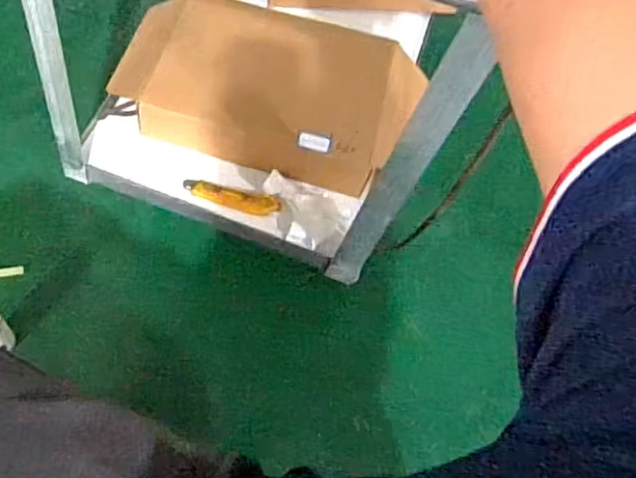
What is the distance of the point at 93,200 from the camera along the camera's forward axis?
96.3cm

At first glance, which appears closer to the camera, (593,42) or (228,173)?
(593,42)

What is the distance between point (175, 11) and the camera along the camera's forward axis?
935mm

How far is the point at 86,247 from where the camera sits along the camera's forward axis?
970 mm

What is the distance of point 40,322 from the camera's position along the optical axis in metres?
0.949

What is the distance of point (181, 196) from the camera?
891 mm

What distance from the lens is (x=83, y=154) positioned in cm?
87.7

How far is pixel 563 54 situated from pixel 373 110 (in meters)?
0.706

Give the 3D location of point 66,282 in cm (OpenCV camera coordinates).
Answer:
(-42.0, 7.2, 96.5)

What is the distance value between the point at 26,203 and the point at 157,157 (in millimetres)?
253

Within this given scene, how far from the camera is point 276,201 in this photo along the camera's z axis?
35.31 inches

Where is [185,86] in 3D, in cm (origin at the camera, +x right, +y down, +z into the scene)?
(-20.3, -23.3, 89.1)

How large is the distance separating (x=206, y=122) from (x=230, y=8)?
7.84 inches

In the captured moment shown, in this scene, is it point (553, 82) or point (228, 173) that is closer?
point (553, 82)

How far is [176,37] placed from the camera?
0.896 meters

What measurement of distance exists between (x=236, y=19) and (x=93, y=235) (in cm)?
42.4

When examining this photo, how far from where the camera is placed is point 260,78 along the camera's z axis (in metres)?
0.926

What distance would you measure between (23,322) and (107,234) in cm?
19.6

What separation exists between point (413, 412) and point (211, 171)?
44.4cm

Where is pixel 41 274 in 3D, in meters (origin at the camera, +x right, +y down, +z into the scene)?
(-0.459, 0.059, 0.954)
